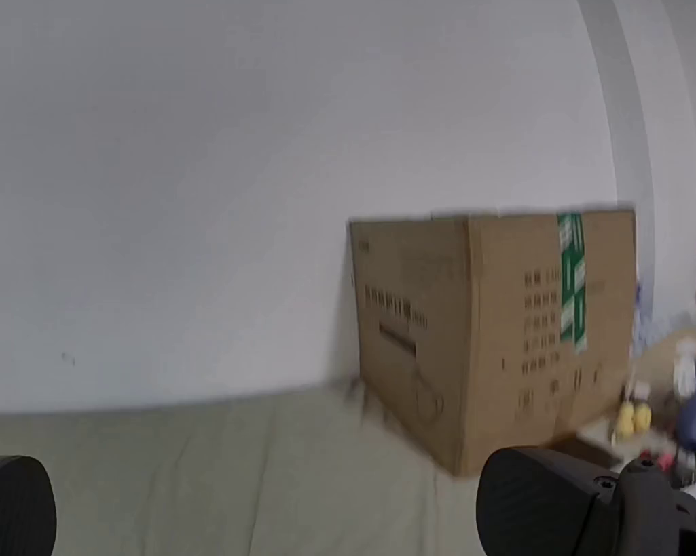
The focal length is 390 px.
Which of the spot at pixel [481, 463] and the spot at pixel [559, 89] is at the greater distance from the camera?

the spot at pixel [559, 89]

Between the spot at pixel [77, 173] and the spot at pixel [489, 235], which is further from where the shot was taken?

the spot at pixel [77, 173]

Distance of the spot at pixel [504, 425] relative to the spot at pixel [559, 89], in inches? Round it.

~58 inches

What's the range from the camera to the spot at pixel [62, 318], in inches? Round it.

~37 inches

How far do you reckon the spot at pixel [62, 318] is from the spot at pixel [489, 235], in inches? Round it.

~45 inches

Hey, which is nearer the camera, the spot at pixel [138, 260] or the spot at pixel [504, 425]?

the spot at pixel [504, 425]

